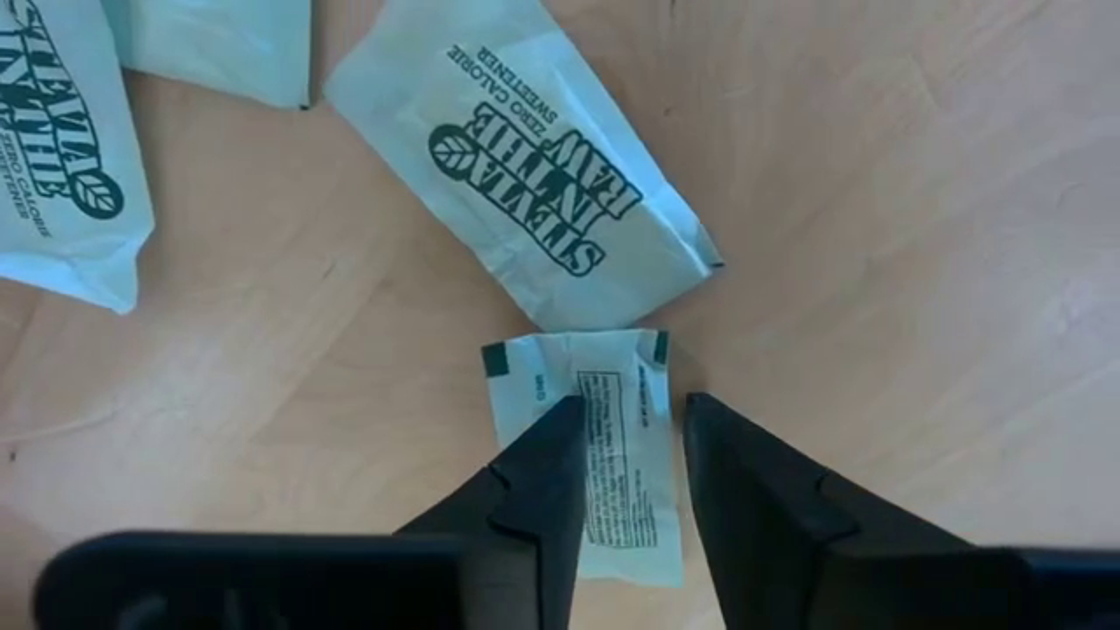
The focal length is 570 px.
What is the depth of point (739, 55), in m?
0.075
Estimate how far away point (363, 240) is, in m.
0.092
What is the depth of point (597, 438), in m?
0.103
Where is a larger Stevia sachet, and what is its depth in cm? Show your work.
Pixel: (527, 167)
Edge pixels: (450, 228), (602, 88)
Span in pixels = √((602 - 450)² + (228 - 88)²) = 207 px
Real span ≈ 3.1 cm
Distance = focal length × real span / span in pixels = 570 × 3.1 / 207 = 8.5 cm
